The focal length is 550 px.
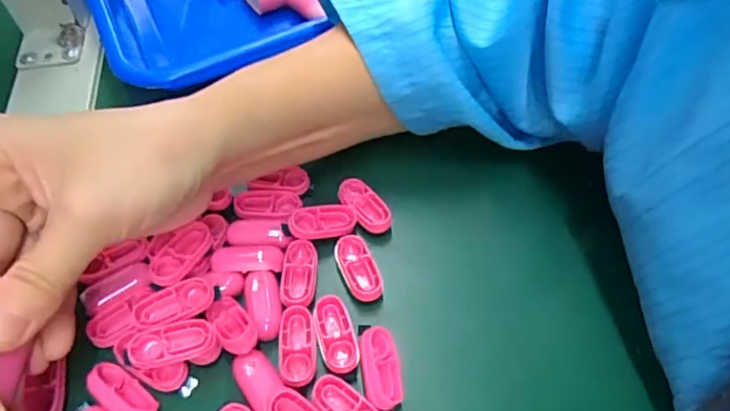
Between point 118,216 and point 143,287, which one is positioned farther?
point 143,287

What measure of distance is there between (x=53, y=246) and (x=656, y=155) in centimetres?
22.0

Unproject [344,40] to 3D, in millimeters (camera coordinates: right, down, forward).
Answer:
(-10, -77, 258)

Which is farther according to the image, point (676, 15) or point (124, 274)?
point (124, 274)

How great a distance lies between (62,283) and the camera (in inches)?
7.60

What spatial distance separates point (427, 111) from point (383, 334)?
0.110 m

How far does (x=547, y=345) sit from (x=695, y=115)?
141 mm

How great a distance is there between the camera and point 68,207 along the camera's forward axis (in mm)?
188

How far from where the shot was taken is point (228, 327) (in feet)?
0.793

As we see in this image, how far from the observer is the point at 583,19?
237 millimetres

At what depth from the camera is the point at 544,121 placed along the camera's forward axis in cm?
28.3

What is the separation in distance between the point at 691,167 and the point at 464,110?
0.106 m

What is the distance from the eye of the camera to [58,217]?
187mm

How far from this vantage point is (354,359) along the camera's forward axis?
23.8 centimetres

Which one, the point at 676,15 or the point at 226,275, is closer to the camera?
the point at 676,15

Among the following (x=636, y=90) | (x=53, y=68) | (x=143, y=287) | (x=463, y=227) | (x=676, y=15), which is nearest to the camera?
(x=676, y=15)

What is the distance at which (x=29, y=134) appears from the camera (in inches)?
7.77

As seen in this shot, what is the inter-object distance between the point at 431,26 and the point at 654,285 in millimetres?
146

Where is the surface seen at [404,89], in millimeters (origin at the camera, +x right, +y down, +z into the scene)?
(19, -55, 261)

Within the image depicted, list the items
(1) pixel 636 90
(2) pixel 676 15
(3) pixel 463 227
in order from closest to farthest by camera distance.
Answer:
(2) pixel 676 15 → (1) pixel 636 90 → (3) pixel 463 227

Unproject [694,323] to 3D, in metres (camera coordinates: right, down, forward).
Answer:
(0.123, 0.044, 0.205)

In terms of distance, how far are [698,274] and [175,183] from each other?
0.651 feet

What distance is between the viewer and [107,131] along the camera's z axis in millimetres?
206
